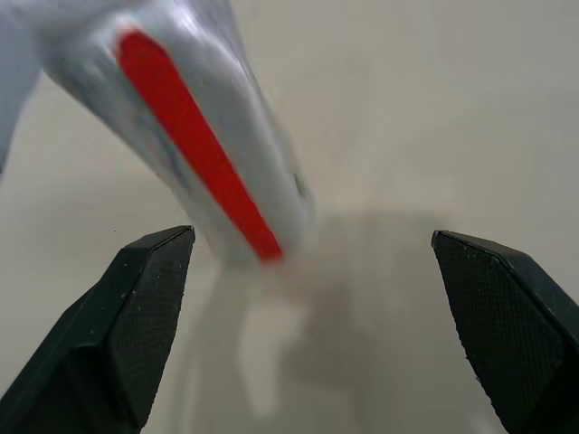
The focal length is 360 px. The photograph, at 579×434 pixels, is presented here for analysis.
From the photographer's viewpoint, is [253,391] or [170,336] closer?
[170,336]

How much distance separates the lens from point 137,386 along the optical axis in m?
0.066

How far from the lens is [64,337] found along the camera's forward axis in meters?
0.059

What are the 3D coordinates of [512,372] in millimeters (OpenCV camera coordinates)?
(42, 30, 67)

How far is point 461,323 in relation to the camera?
87mm

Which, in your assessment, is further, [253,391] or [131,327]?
[253,391]

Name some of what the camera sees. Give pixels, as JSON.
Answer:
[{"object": "jar", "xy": [194, 136]}]

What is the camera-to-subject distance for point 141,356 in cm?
6.8

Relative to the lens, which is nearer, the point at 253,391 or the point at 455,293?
the point at 455,293

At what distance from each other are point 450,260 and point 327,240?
0.055 meters

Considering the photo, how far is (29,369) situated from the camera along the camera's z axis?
2.22 inches

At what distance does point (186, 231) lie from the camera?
9.5 centimetres

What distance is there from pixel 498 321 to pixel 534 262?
0.014 meters

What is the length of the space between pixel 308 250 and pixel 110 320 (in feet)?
0.297

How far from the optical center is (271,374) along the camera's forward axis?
0.128 metres

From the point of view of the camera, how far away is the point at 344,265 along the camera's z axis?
13.8 cm

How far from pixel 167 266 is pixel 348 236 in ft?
0.258

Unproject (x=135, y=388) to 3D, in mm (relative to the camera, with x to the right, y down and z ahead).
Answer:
(-29, 32, 66)
